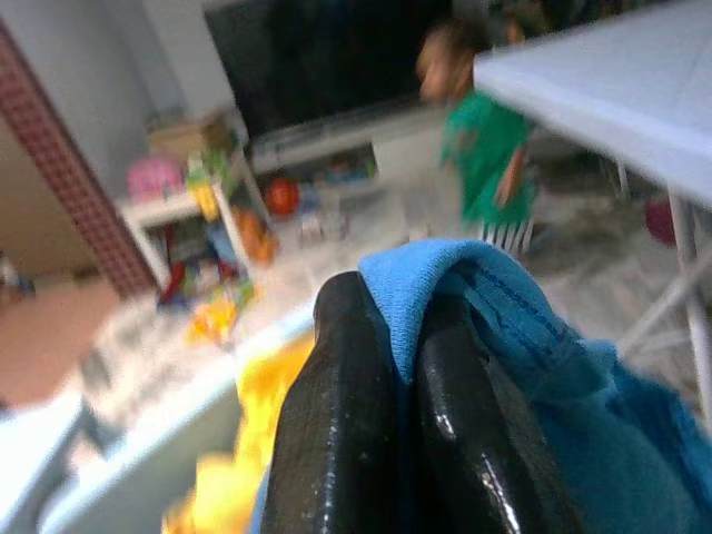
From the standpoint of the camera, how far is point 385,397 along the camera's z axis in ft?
0.200

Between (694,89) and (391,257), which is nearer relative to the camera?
(391,257)

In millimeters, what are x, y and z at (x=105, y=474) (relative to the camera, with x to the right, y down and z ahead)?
(-198, 162, 352)

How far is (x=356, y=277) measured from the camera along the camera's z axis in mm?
89

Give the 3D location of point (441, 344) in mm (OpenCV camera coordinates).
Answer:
(12, 12, 67)

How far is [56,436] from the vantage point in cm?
95.1

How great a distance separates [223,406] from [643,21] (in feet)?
3.092

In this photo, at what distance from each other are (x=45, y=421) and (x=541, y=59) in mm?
1246

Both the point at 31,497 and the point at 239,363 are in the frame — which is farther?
the point at 31,497

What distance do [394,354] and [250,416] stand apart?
0.352 m

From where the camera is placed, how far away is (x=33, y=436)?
3.181 ft

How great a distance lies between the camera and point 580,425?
0.341ft

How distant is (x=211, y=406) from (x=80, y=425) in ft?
2.664

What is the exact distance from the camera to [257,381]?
1.277 feet

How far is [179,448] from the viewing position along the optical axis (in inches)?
14.84

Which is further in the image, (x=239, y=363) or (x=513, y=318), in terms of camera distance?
(x=239, y=363)

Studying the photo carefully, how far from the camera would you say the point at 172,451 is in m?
0.374

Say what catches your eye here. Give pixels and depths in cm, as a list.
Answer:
- blue garment (523, 346): 9.5 cm
